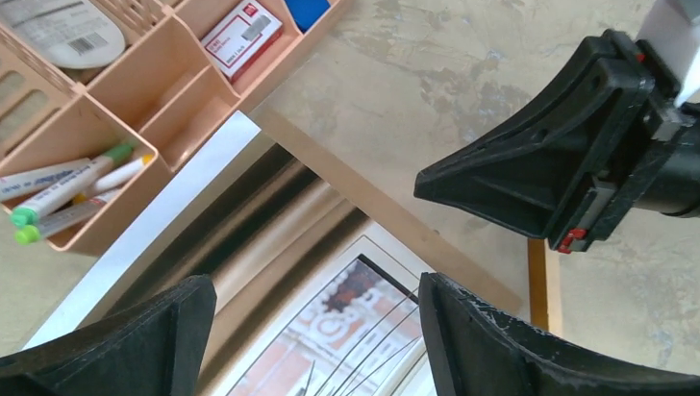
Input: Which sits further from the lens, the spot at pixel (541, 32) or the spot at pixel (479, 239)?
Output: the spot at pixel (541, 32)
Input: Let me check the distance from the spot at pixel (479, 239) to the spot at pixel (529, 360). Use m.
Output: around 0.340 m
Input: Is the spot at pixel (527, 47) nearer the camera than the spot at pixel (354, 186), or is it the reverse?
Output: the spot at pixel (354, 186)
